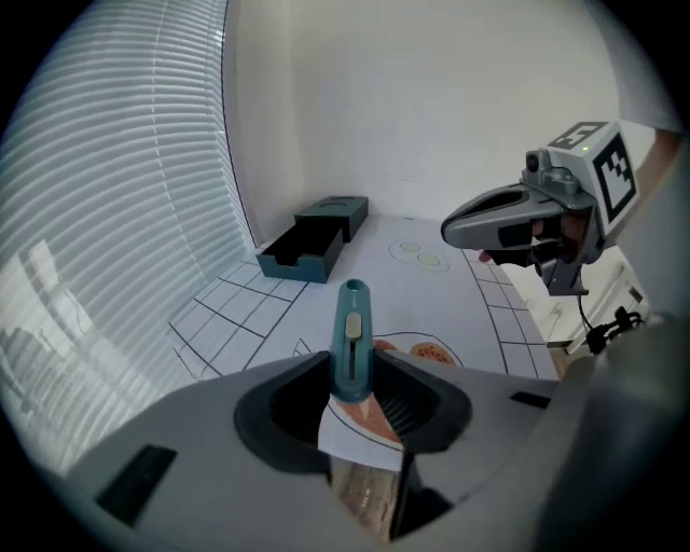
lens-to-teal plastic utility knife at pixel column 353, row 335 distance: 10.6 cm
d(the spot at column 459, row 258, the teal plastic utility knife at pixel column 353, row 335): 32.9 cm
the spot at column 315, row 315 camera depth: 21.8 cm
